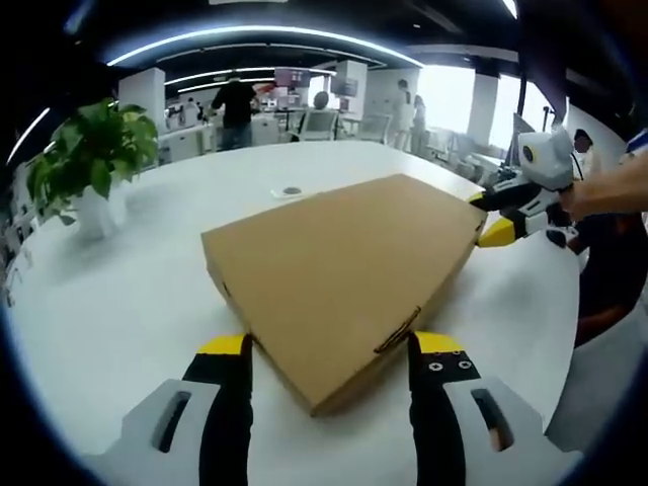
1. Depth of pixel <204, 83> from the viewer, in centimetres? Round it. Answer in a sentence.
Along the camera's viewing axis, pixel <204, 83> is 392 centimetres out.
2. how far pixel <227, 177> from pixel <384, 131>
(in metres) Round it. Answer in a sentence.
As the crow flies, pixel <227, 177> to pixel <384, 131> is 2.77 metres.
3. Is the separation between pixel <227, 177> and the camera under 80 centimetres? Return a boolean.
true
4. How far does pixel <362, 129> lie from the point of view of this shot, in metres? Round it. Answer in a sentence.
Seen from the camera, pixel <362, 129> lies at a depth of 2.89 metres.
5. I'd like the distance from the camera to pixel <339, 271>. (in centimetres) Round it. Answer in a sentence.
Looking through the camera, pixel <339, 271> is about 13 centimetres away.
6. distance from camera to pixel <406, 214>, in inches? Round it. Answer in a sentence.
In camera coordinates, pixel <406, 214> has a depth of 7 inches.
